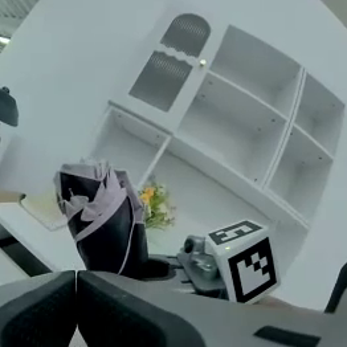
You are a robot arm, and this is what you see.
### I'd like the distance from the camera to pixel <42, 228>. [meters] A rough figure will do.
0.51 meters

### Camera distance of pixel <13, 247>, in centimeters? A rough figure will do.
58 centimeters

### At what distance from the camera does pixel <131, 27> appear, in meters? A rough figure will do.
1.14 meters

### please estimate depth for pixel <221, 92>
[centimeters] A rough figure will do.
99 centimeters

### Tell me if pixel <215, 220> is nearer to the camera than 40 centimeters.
No

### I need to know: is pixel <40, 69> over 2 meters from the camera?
No

